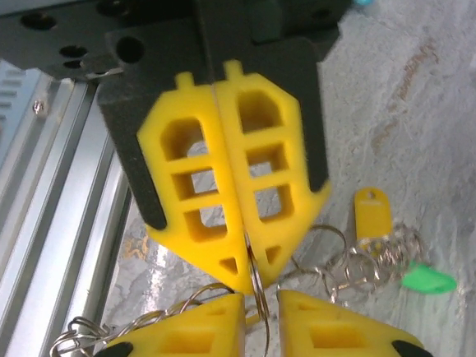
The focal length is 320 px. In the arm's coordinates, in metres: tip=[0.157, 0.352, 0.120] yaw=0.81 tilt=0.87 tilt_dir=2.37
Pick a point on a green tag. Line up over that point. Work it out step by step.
Green tag: pixel (427, 278)
Spot straight below the gripper: (261, 320)
Offset right in the image ≈ 0.096 m
Offset up in the image ≈ 0.020 m
Image right, in the arm's axes = (cos(yaw), sin(yaw)) = (cos(0.81), sin(0.81)) = (0.689, 0.724)
Image up, in the arm's axes = (-sin(yaw), cos(yaw)) = (-0.724, 0.689)
Move = offset right × image right + offset up × image up = 0.096 × (0.689, 0.724) + 0.020 × (-0.724, 0.689) = (0.052, 0.083) m
Goal = tip + move = (0.157, 0.352) + (0.052, 0.083) = (0.209, 0.435) m
Length of the move = √(0.052² + 0.083²) = 0.098 m
Lined up before the move (within 0.02 m)? 0.098 ≥ 0.02, so no
